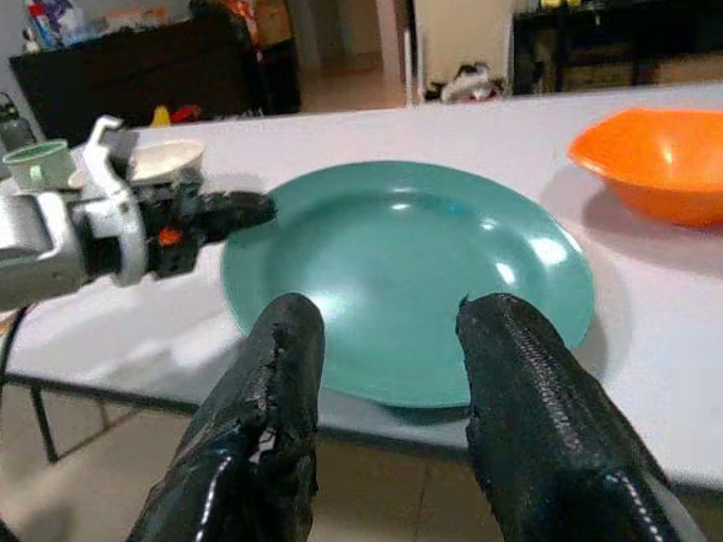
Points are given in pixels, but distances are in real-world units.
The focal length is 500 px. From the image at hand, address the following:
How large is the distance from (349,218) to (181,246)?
0.417ft

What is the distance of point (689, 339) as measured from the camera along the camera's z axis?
286 mm

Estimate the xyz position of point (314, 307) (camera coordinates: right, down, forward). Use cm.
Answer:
(-0.9, 0.7, 9.5)

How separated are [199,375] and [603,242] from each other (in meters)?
0.30

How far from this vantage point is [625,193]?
14.83 inches

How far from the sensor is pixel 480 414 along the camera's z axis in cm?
7.6

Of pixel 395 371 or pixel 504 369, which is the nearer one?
pixel 504 369

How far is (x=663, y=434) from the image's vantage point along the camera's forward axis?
23.8 centimetres

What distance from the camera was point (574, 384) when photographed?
67mm

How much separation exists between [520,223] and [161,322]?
0.27 m

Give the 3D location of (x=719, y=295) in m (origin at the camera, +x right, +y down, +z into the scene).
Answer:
(0.225, 0.015, 0.315)

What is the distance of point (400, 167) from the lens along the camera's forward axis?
38.7cm

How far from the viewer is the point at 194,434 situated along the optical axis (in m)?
0.06

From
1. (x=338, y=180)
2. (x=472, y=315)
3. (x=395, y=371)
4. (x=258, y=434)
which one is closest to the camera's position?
(x=258, y=434)

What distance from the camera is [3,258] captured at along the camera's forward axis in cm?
23.5

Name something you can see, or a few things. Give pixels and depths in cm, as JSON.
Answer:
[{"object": "plate", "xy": [405, 269], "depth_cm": 34.1}]

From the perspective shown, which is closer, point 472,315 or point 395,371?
point 472,315
